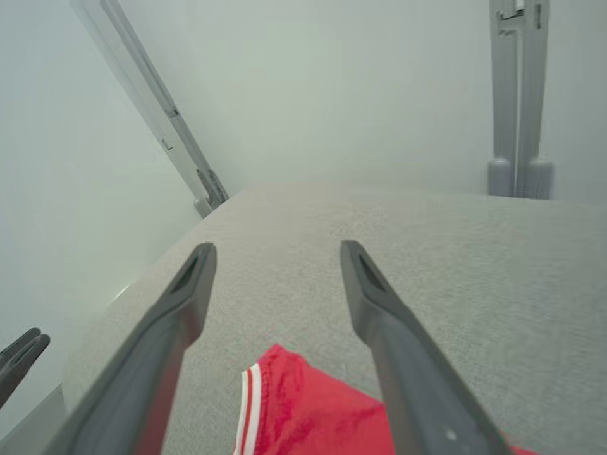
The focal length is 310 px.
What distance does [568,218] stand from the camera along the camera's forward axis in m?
0.349

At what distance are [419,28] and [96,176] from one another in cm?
83.3

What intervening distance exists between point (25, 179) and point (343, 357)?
0.784 m

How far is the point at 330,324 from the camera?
12.66 inches

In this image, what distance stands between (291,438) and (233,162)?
1065 millimetres

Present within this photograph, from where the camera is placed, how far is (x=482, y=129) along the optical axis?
658mm

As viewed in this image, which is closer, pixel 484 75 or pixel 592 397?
pixel 592 397

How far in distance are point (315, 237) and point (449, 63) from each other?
1.466ft

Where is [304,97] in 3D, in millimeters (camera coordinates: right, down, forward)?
(1, -347, 842)

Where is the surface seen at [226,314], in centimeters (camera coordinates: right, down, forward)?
(-9.5, 10.9, 38.0)

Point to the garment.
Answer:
[305,410]

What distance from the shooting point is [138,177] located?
0.884m

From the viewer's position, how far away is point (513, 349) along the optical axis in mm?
253

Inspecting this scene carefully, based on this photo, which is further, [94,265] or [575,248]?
[94,265]

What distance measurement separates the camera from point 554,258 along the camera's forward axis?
1.016 ft

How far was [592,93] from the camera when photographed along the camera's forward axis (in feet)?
1.724

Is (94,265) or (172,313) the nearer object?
(172,313)

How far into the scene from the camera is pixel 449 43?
593 mm
